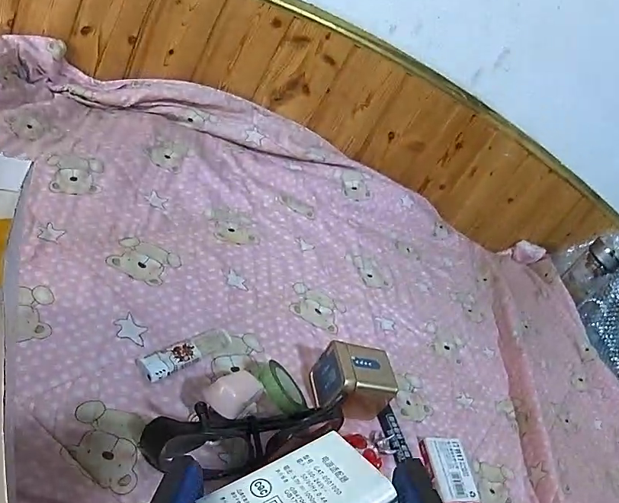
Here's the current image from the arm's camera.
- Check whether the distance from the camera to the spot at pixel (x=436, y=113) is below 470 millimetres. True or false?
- false
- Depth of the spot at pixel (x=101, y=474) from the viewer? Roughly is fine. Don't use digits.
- two hundred thirty-four millimetres
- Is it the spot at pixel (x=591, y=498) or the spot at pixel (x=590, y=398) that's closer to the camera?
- the spot at pixel (x=591, y=498)
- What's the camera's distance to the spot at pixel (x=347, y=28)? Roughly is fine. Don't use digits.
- six hundred four millimetres
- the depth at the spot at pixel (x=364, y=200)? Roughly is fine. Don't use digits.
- six hundred eighty-seven millimetres
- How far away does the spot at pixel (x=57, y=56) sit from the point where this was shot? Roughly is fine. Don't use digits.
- five hundred twenty-two millimetres
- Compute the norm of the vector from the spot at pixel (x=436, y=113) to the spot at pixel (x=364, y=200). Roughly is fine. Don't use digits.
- one hundred eighty-five millimetres
